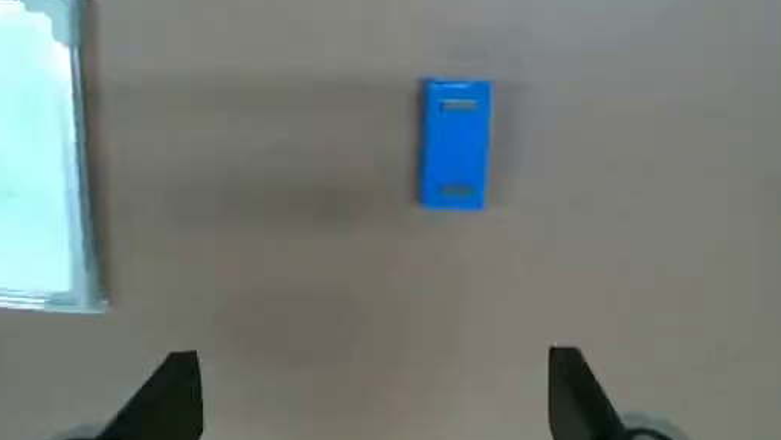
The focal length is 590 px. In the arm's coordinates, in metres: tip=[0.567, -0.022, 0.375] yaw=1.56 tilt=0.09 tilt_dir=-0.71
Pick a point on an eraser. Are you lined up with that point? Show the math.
Eraser: pixel (455, 144)
Spot straight below the gripper: (425, 137)
Offset right in the picture: about 0.024 m
Offset up in the picture: about -0.005 m
Picture right, in the arm's axes = (cos(yaw), sin(yaw)) = (cos(1.56), sin(1.56)) = (0.011, 1.000)
Picture up, in the arm's axes = (-sin(yaw), cos(yaw)) = (-1.000, 0.011)
Move = offset right * picture right + offset up * picture up = 0.024 * (0.011, 1.000) + (-0.005) * (-1.000, 0.011) = (0.005, 0.024) m
New position = tip + move = (0.567, -0.022) + (0.005, 0.024) = (0.572, 0.002) m
Distance to move = sqrt(0.005^2 + 0.024^2) = 0.025 m
Lined up (within 0.02 m)? 0.025 >= 0.02, so no
